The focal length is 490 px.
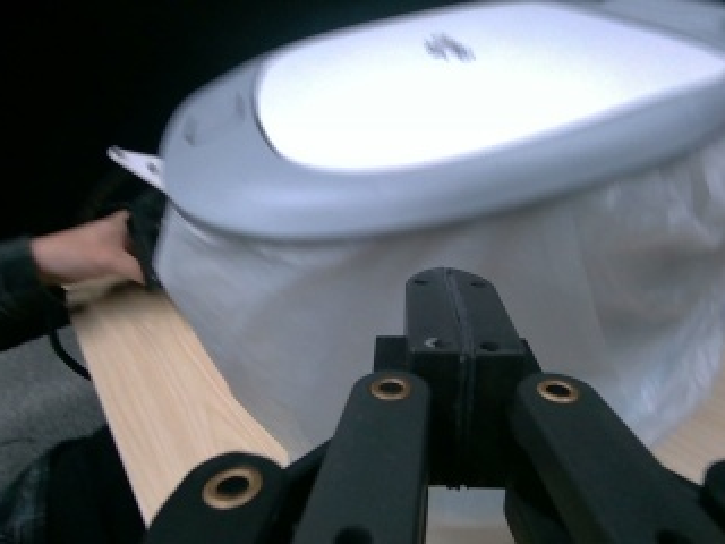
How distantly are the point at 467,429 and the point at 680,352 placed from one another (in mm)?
133

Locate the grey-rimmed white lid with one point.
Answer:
(483,78)

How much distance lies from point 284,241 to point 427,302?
0.159 feet

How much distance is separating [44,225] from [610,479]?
3.241 ft

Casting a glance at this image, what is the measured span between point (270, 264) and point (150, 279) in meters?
0.39

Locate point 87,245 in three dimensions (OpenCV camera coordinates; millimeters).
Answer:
(-260, -25, 482)

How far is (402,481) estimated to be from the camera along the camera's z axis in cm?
5.5

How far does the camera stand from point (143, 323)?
0.50m

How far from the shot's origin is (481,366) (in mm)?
77

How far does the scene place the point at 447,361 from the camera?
0.08 meters

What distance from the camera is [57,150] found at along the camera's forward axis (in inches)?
32.63

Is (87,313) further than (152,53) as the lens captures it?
No

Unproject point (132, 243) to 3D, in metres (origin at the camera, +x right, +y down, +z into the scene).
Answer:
(-0.223, -0.028, 0.493)

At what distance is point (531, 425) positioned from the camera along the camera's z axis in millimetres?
65

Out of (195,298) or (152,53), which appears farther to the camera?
(152,53)

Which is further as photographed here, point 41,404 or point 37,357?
point 37,357

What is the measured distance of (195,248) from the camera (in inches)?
5.66

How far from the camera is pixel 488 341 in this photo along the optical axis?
3.17 inches

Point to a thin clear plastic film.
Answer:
(576, 286)
